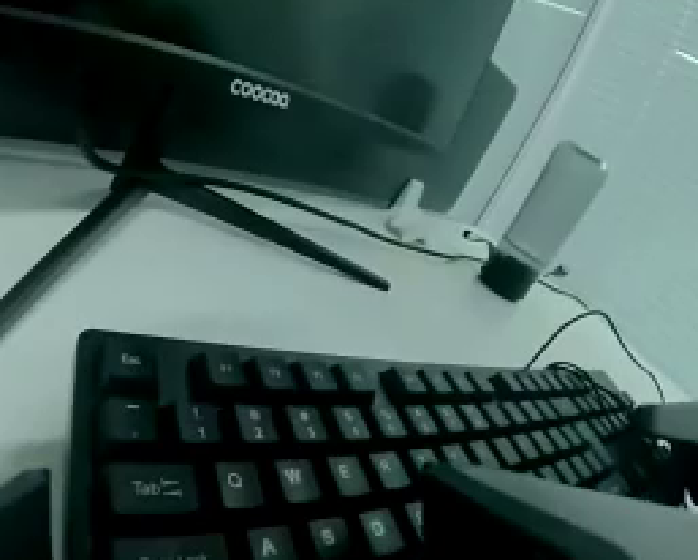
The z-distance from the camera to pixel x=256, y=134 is 37.1 cm.
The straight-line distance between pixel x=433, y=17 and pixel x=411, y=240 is 27.6 cm.
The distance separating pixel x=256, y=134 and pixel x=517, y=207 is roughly 70.2 cm.
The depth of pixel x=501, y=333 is 41.7 cm.
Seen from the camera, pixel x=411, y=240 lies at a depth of 51.8 cm.
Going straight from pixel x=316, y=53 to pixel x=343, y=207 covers 29.3 cm.
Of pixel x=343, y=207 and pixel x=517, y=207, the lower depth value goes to pixel x=343, y=207.
